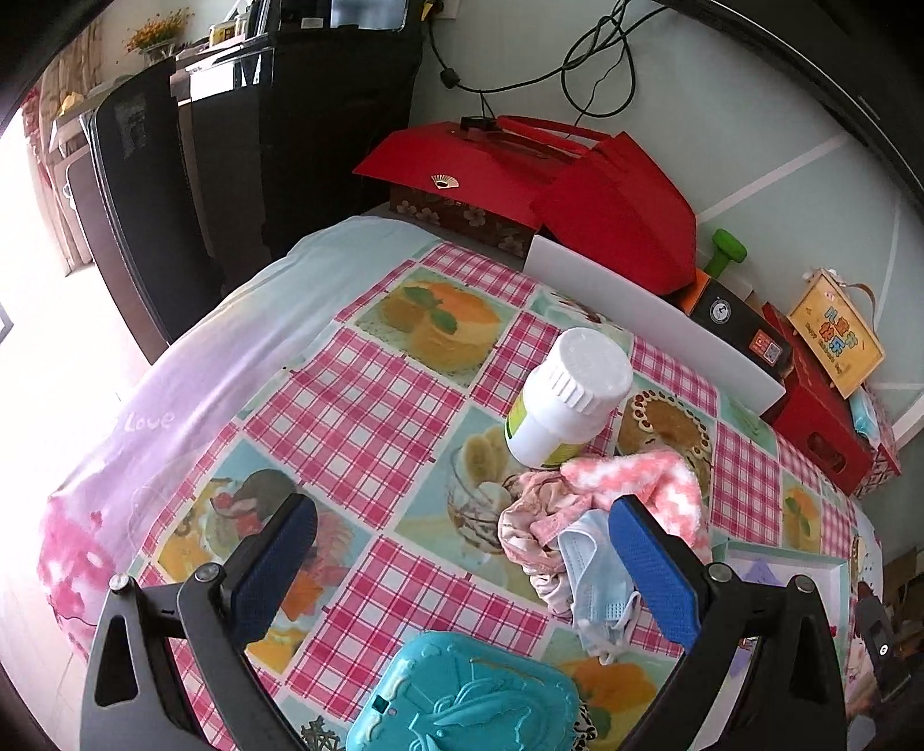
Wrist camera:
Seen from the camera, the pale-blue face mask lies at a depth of 17.8 cm.
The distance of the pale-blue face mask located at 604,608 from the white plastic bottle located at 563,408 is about 12.9 cm.
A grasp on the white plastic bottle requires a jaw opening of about 5.5 cm.
